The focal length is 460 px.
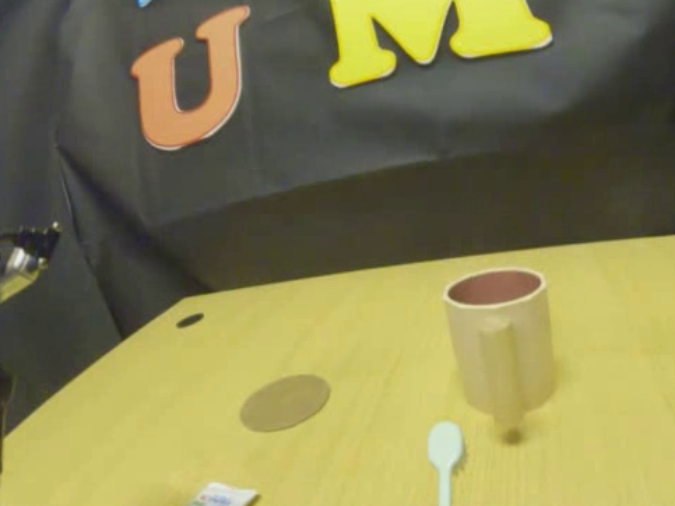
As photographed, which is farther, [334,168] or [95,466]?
[334,168]

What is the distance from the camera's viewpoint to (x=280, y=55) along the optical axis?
2.378 feet

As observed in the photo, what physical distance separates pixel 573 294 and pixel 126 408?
23.14 inches

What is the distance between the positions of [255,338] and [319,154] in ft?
1.159

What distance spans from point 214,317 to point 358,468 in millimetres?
531

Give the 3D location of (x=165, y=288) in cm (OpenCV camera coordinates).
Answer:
(-39.7, 7.4, 96.8)

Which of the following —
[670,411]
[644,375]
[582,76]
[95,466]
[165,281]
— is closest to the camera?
[670,411]

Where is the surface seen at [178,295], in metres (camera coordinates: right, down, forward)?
(-0.365, 0.093, 0.964)

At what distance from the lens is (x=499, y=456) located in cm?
25.6

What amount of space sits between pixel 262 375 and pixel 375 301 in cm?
20.5

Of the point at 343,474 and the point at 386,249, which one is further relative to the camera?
the point at 386,249

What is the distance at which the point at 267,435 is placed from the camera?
36.8 centimetres

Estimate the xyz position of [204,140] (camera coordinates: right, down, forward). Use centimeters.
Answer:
(-26.7, -25.2, 82.2)

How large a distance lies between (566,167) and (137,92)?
2.899ft

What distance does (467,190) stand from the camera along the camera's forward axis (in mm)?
665

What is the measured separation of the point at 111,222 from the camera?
967mm

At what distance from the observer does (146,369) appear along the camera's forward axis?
625 mm

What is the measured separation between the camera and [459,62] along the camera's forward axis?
611mm

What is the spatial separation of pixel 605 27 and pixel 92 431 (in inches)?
36.78

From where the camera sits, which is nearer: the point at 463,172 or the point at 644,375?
the point at 644,375

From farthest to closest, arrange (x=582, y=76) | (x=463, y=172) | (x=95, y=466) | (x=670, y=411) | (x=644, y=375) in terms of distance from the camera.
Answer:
(x=463, y=172) > (x=582, y=76) > (x=95, y=466) > (x=644, y=375) > (x=670, y=411)

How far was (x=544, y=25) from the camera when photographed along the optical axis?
1.754 ft

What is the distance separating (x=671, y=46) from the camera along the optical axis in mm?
448
